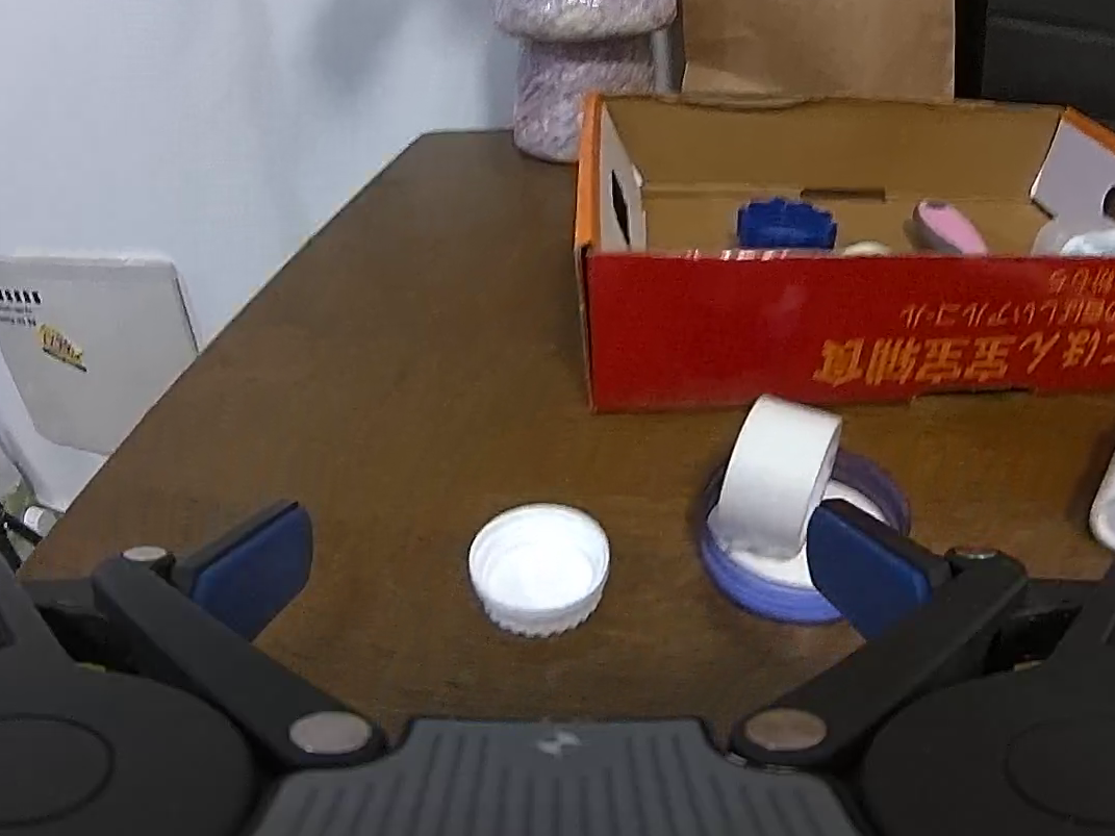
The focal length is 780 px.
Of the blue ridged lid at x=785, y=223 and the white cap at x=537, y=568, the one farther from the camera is the blue ridged lid.
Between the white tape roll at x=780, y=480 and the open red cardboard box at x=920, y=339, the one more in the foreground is the white tape roll.
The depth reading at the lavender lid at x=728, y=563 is 22.2 centimetres.
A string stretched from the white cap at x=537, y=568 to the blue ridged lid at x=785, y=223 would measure 25.5 centimetres.
